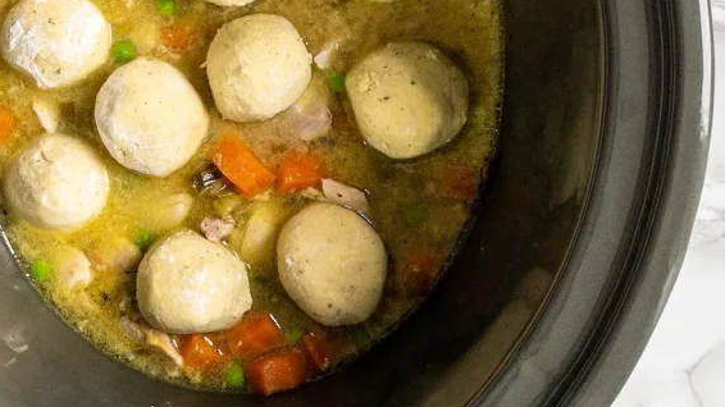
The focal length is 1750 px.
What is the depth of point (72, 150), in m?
0.625
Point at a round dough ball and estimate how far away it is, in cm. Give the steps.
Position in the image: (332, 264)
Edge pixels: (305, 209), (359, 321)
Size in pixels = sqrt((359 - 305)^2 + (321 - 209)^2) = 124 px
True size ≈ 4.4 cm
Depth = focal length * true size / size in pixels = 1750 * 4.4 / 124 = 62.1 cm
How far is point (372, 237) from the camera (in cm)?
62.3
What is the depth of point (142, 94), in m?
0.613
